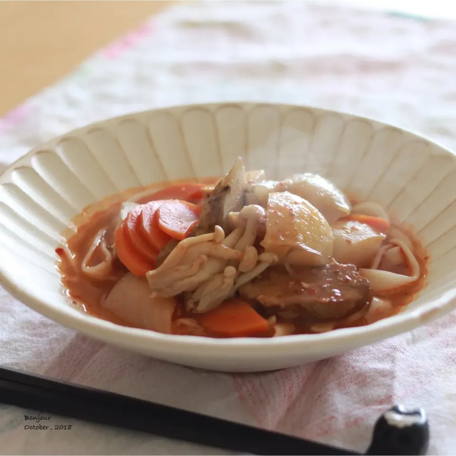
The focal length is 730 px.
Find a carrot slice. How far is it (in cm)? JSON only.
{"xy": [233, 319], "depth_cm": 29.0}
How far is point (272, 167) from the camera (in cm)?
39.6
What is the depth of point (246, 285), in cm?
29.8
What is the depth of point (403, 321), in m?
0.25
